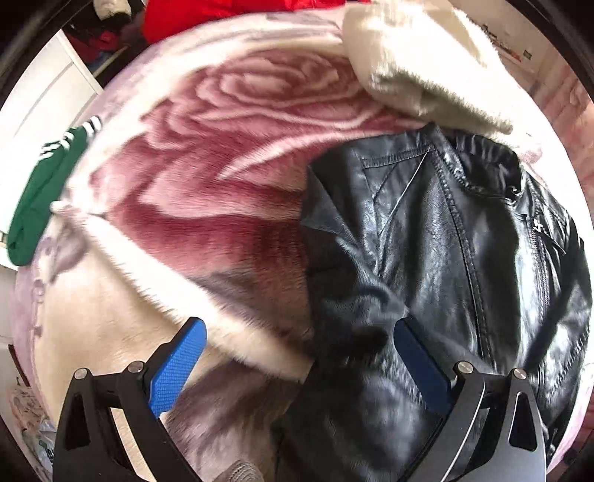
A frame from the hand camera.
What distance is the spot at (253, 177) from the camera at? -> 201 millimeters
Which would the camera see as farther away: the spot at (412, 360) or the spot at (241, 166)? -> the spot at (241, 166)
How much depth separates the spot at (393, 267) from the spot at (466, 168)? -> 26 millimeters
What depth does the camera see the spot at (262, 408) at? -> 140 millimeters
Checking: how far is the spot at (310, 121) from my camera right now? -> 225 millimeters
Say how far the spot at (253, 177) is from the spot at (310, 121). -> 97 millimeters
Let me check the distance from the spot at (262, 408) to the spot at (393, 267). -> 145 millimeters
